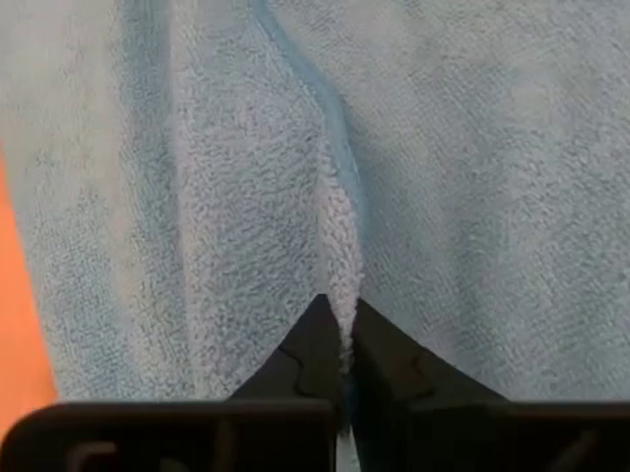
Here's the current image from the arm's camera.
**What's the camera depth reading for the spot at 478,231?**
12.2 centimetres.

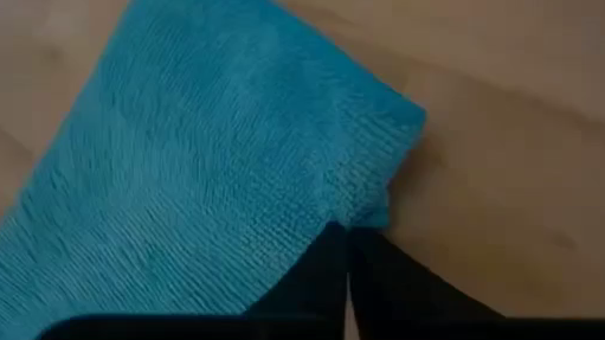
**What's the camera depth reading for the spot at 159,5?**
14.6 centimetres.

